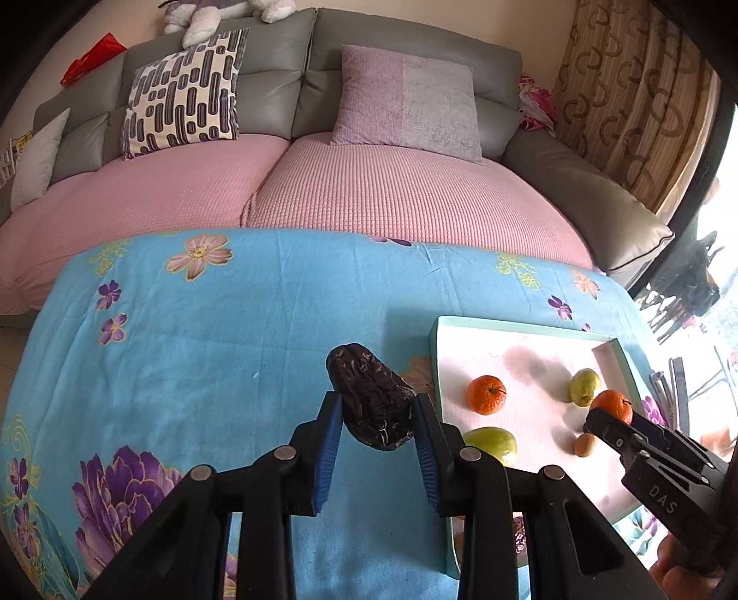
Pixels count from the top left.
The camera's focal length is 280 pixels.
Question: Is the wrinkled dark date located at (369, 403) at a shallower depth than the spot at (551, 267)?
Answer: yes

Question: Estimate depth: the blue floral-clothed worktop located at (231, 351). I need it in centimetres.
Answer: 23.6 cm

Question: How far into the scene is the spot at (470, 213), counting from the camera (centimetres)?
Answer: 46.1 cm

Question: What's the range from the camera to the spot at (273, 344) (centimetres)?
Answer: 24.9 cm

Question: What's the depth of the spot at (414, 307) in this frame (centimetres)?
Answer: 30.6 cm

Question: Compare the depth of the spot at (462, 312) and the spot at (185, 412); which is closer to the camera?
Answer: the spot at (185, 412)

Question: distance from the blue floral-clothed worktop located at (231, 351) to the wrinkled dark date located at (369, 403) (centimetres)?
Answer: 17.6 cm

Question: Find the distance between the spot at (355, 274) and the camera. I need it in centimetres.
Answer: 31.7 cm

